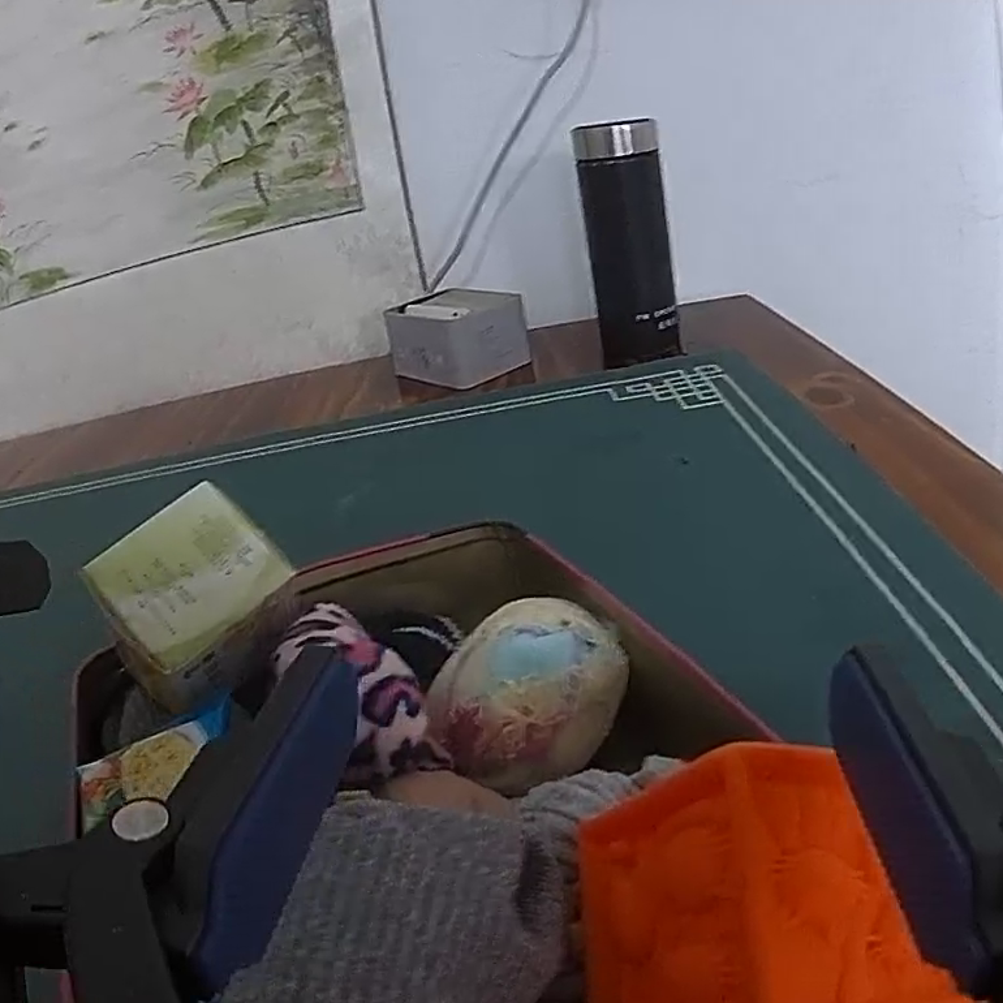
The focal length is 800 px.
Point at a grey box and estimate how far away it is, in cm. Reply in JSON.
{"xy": [459, 336], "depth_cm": 62.4}
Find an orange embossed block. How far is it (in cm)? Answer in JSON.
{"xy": [748, 935], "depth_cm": 9.8}
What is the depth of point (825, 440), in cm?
45.6
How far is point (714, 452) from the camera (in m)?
0.464
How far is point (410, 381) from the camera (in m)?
0.678
